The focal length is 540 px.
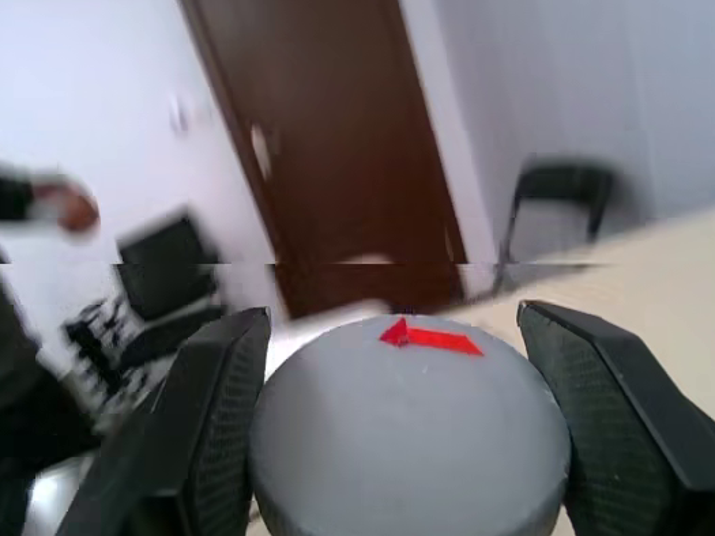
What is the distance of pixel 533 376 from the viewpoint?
8.8cm

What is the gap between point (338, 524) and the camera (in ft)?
0.22

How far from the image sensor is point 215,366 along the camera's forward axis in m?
0.07

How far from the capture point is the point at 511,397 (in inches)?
3.25

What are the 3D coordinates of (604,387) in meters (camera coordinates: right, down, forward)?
(0.033, 0.016, 0.071)

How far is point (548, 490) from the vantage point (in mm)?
71

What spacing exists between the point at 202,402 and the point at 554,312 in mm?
61

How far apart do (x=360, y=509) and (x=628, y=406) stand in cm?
3.6

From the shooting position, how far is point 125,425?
66mm

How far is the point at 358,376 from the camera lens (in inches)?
3.43

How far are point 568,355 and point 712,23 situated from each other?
3.412 feet

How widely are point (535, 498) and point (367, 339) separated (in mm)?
38

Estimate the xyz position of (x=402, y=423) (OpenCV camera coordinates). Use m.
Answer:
(0.007, 0.023, 0.079)

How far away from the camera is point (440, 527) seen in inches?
2.61

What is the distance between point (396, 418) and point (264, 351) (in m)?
0.03

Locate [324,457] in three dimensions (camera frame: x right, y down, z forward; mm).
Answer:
(-5, 27, 75)

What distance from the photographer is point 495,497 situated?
6.9cm
